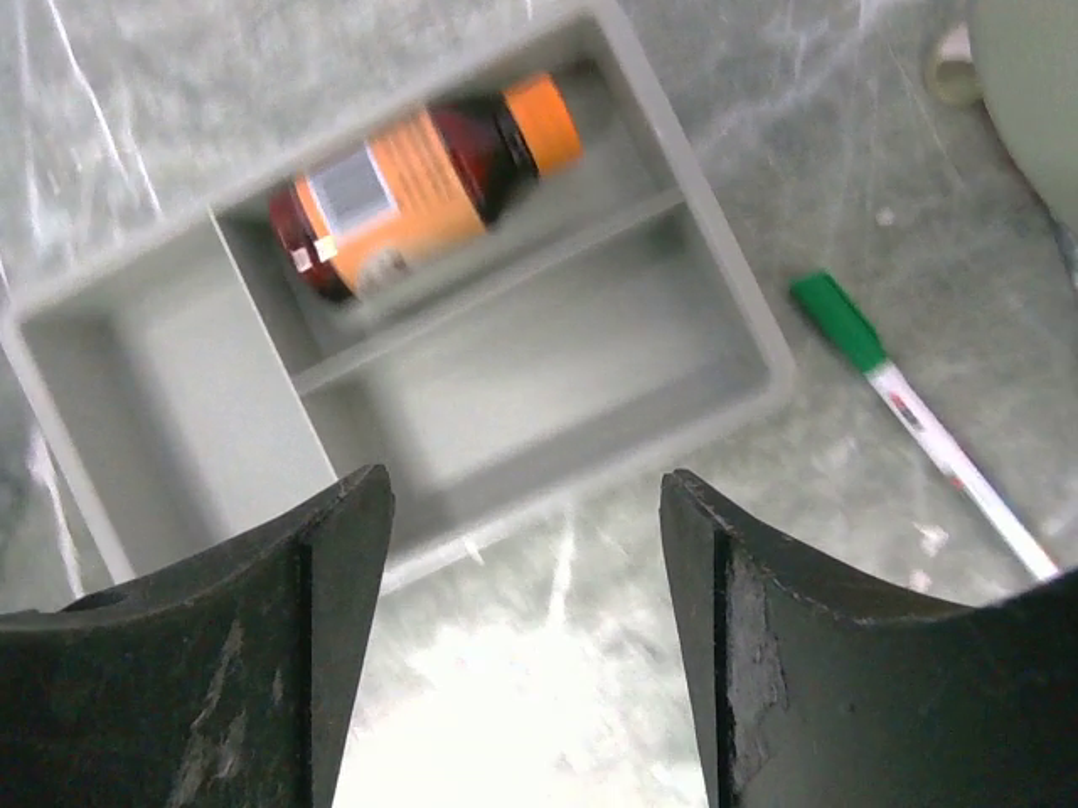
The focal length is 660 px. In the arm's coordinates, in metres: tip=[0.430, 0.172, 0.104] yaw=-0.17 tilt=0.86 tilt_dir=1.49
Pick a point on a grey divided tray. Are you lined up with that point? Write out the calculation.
Grey divided tray: pixel (597, 337)
Where the gripper would land, going straight down: (571, 439)
Offset right in the picture ≈ 0.009 m
Offset up in the picture ≈ 0.037 m
Picture right, in the arm's axes = (cos(yaw), sin(yaw)) = (cos(-0.17), sin(-0.17)) = (0.986, -0.169)
Picture up, in the arm's axes = (-sin(yaw), cos(yaw)) = (0.169, 0.986)
Move = offset right * picture right + offset up * picture up = 0.009 * (0.986, -0.169) + 0.037 * (0.169, 0.986) = (0.015, 0.035) m
Target = tip + move = (0.430, 0.172) + (0.015, 0.035) = (0.445, 0.207) m
Length of the move = sqrt(0.015^2 + 0.035^2) = 0.038 m
Lined up (within 0.02 m)? 0.038 >= 0.02, so no
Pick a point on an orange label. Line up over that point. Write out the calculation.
Orange label: pixel (391, 202)
Where the gripper would land, going straight down: (571, 439)
Offset right in the picture ≈ -0.051 m
Offset up in the picture ≈ 0.075 m
Picture right, in the arm's axes = (cos(yaw), sin(yaw)) = (cos(-0.17), sin(-0.17)) = (0.986, -0.169)
Picture up, in the arm's axes = (-sin(yaw), cos(yaw)) = (0.169, 0.986)
Move = offset right * picture right + offset up * picture up = -0.051 * (0.986, -0.169) + 0.075 * (0.169, 0.986) = (-0.038, 0.083) m
Target = tip + move = (0.430, 0.172) + (-0.038, 0.083) = (0.392, 0.255) m
Length of the move = sqrt((-0.038)^2 + 0.083^2) = 0.091 m
Already lined up (within 0.02 m)? 0.091 >= 0.02, so no
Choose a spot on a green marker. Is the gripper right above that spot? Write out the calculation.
Green marker: pixel (817, 293)
Where the gripper would land, going straight down: (571, 439)
Offset right in the picture ≈ 0.085 m
Offset up in the picture ≈ 0.051 m
Picture right, in the arm's axes = (cos(yaw), sin(yaw)) = (cos(-0.17), sin(-0.17)) = (0.986, -0.169)
Picture up, in the arm's axes = (-sin(yaw), cos(yaw)) = (0.169, 0.986)
Move = offset right * picture right + offset up * picture up = 0.085 * (0.986, -0.169) + 0.051 * (0.169, 0.986) = (0.092, 0.036) m
Target = tip + move = (0.430, 0.172) + (0.092, 0.036) = (0.522, 0.208) m
Length of the move = sqrt(0.092^2 + 0.036^2) = 0.099 m
Lined up (within 0.02 m)? 0.099 >= 0.02, so no
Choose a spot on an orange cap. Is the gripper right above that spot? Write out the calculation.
Orange cap: pixel (536, 105)
Where the gripper would land, going straight down: (571, 439)
Offset right in the picture ≈ -0.008 m
Offset up in the picture ≈ 0.107 m
Picture right, in the arm's axes = (cos(yaw), sin(yaw)) = (cos(-0.17), sin(-0.17)) = (0.986, -0.169)
Picture up, in the arm's axes = (-sin(yaw), cos(yaw)) = (0.169, 0.986)
Move = offset right * picture right + offset up * picture up = -0.008 * (0.986, -0.169) + 0.107 * (0.169, 0.986) = (0.010, 0.107) m
Target = tip + move = (0.430, 0.172) + (0.010, 0.107) = (0.440, 0.279) m
Length of the move = sqrt(0.010^2 + 0.107^2) = 0.107 m
Lined up (within 0.02 m)? 0.107 >= 0.02, so no
